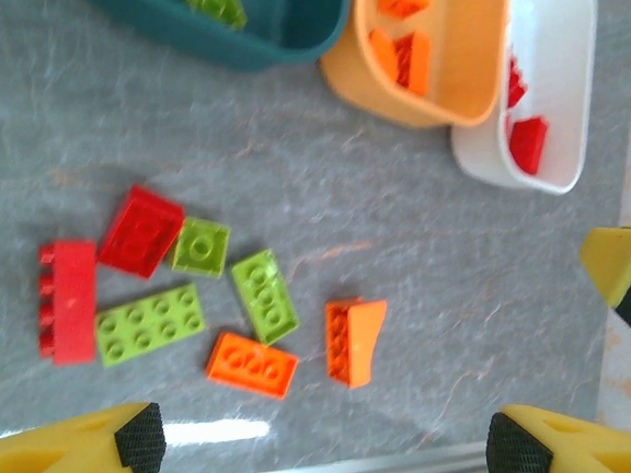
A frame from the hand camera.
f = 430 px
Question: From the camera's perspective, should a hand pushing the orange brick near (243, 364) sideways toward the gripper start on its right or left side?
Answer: left

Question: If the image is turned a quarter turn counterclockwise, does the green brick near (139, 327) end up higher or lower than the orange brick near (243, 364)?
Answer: lower

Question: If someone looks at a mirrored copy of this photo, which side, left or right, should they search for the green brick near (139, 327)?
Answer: right

